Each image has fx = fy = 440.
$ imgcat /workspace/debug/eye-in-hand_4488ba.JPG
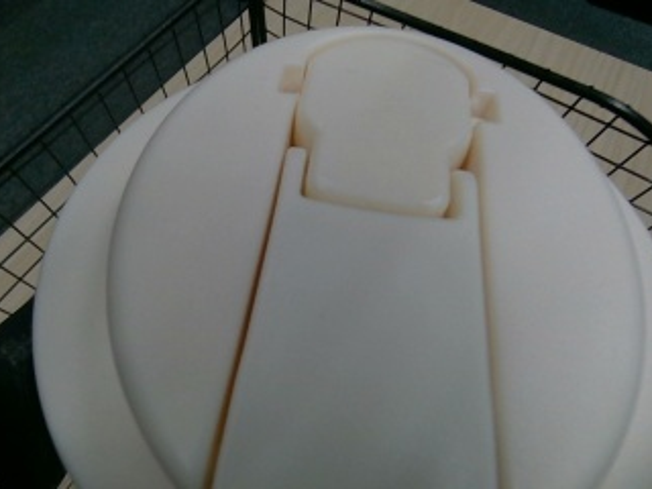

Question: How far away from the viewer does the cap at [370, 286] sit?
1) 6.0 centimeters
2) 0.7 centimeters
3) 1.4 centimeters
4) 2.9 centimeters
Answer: 1

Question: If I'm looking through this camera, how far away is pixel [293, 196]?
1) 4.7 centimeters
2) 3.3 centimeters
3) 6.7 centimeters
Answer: 3

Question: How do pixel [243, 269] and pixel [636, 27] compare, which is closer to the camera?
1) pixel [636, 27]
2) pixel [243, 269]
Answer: 2

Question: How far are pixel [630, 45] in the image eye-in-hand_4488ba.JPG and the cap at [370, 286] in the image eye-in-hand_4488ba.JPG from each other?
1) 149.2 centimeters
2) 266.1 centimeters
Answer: 1

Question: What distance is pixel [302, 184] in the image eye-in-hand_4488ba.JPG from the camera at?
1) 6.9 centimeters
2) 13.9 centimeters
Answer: 1

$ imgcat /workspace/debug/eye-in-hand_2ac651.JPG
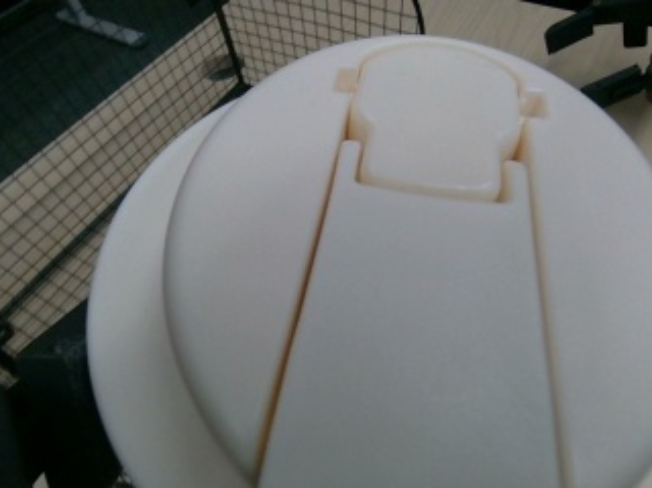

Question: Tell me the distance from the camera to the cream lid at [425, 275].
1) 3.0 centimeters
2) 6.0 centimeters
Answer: 2

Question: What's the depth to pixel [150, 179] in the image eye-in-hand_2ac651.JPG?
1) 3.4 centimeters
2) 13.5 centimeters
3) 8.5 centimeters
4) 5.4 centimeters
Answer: 3

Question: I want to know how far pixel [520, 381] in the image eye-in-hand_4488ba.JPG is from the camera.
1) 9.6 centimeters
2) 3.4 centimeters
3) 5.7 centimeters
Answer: 3

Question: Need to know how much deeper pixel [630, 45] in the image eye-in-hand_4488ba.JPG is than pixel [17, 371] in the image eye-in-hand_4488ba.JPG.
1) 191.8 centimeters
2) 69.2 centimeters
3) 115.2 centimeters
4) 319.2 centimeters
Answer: 3

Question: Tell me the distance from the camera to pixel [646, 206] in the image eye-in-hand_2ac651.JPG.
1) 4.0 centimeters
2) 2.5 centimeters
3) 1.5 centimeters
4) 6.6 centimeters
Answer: 4

